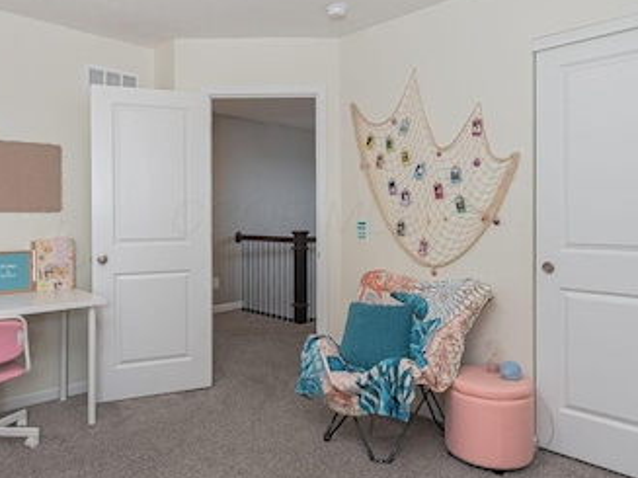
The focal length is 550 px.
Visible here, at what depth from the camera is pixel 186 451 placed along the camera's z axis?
2.80 meters

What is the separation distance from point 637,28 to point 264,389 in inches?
116

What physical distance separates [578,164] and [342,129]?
5.26 feet

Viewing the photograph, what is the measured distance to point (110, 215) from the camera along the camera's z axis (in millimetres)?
3454

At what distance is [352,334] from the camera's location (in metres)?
3.04

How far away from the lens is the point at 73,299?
3.13m

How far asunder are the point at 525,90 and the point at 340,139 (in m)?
1.33

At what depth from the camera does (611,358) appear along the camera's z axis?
8.78 ft

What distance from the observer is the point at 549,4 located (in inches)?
109

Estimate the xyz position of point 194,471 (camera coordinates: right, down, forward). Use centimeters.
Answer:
(-59, 108, 260)

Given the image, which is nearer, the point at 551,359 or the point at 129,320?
the point at 551,359

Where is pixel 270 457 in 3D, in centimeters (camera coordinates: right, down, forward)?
(-25, 107, 276)

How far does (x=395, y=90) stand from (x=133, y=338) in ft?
7.59

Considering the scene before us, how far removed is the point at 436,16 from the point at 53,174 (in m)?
2.60

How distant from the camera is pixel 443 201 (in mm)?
3226

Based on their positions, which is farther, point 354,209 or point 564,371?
point 354,209

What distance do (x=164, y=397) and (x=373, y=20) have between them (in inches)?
109

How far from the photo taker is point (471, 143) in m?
3.09

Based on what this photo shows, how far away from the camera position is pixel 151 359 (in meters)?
3.62

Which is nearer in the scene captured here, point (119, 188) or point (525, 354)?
point (525, 354)

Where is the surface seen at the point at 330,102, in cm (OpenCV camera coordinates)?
(7, -97, 384)
